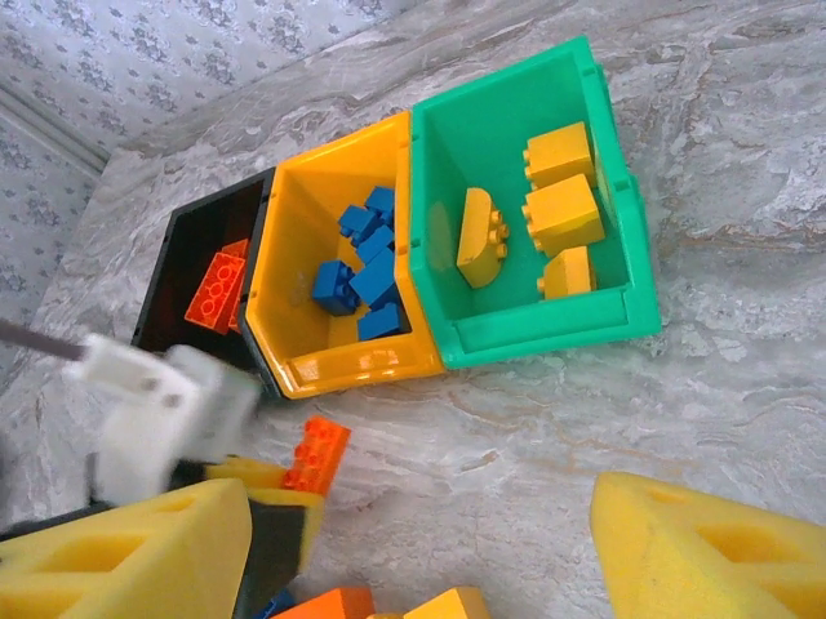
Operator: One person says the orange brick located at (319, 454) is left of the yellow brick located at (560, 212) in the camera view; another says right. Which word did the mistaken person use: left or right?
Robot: right
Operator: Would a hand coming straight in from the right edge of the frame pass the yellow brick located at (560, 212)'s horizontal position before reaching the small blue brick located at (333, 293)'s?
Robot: yes
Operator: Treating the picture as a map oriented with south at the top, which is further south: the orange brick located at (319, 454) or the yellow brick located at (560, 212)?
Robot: the yellow brick
